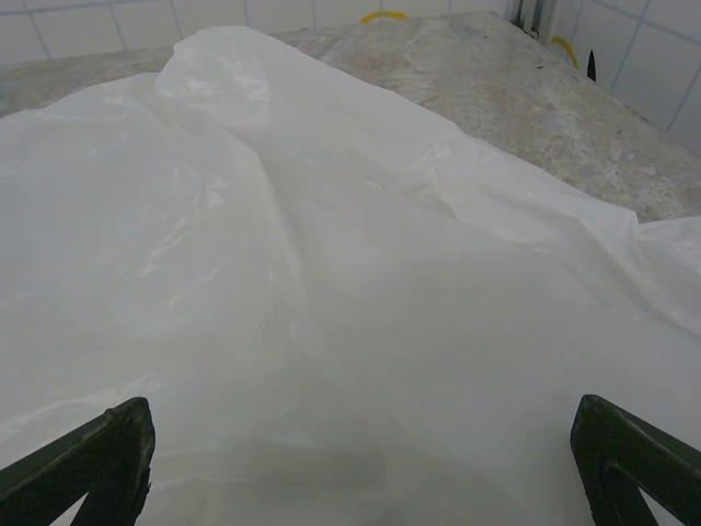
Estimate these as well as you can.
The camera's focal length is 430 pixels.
the point at (x=297, y=421) further than 20 cm from cam
Return JSON.
=> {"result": false}
Give me the difference in range between the point at (x=409, y=26) and the point at (x=91, y=329), the first being farther. In cm, please. Return JSON.
=> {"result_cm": 25.4}
As seen in the photo, which lies farther from the camera: the point at (x=400, y=310) or the point at (x=52, y=73)? Return JSON.
=> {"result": "point at (x=52, y=73)"}
Tell me the distance from the viewpoint to the point at (x=173, y=226). In cm, please. Return JSON.
=> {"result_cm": 22.1}
what is distance of the point at (x=53, y=77) to the camera
In cm, please. Return JSON.
=> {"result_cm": 39.0}
So how far is the point at (x=91, y=329) from the point at (x=52, y=73)? In cm, please. Return JSON.
=> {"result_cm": 34.2}
